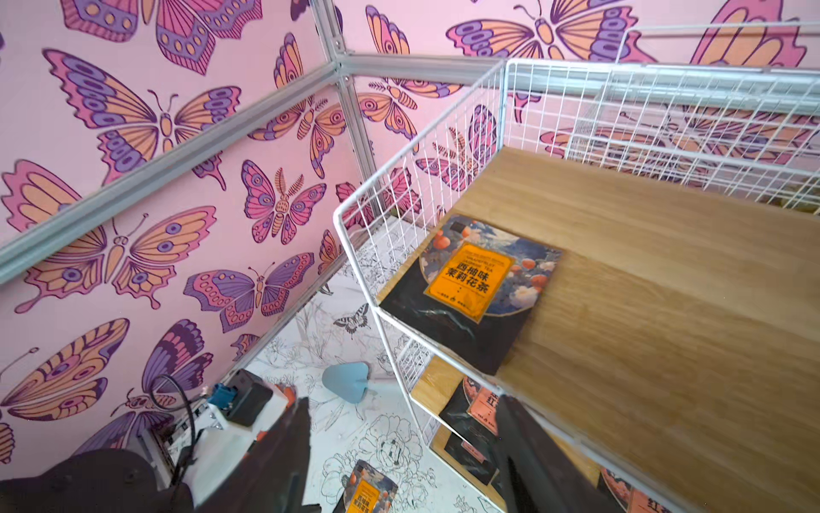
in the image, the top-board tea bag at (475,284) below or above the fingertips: above
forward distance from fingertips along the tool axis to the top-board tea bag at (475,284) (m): 0.085
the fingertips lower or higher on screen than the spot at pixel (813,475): higher
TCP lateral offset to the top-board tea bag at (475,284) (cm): 4.2 to the right
